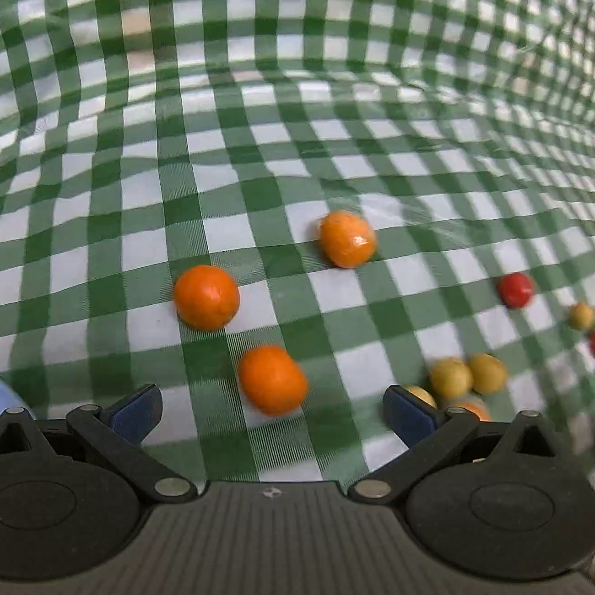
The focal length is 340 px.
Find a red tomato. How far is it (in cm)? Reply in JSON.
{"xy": [514, 288], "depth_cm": 21.7}
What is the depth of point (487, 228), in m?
0.26
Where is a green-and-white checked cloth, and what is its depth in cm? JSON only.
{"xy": [105, 147], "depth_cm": 26.0}
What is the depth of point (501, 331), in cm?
21.5
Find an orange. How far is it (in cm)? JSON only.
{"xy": [206, 296], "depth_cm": 18.0}
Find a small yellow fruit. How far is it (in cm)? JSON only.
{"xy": [489, 370], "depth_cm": 18.3}
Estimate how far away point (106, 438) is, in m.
0.07
